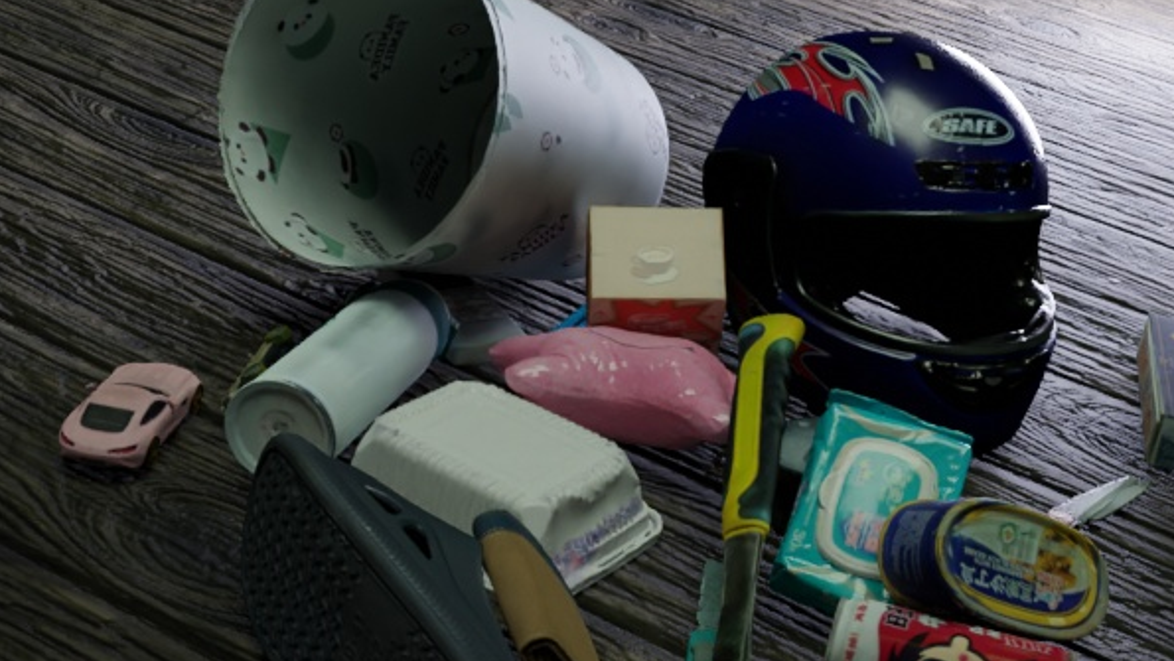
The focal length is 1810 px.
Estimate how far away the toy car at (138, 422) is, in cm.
109.9
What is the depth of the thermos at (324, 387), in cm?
114.3
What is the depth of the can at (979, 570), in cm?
103.1
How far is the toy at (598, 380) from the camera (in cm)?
119.0
